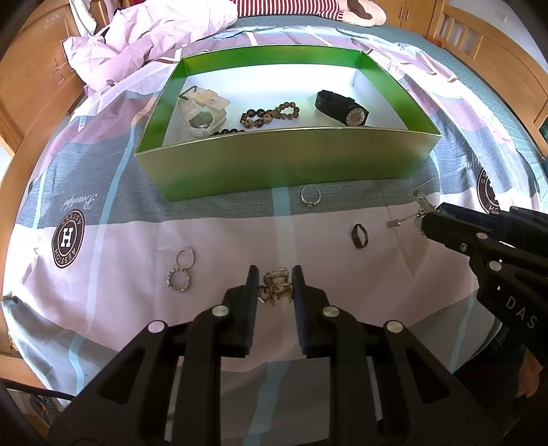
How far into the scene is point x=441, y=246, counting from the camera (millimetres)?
171

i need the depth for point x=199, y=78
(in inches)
9.9

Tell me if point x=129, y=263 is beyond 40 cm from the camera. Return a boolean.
False

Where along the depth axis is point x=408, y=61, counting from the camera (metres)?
0.401

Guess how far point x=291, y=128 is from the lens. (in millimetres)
137

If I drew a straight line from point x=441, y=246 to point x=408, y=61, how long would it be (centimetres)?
59.5

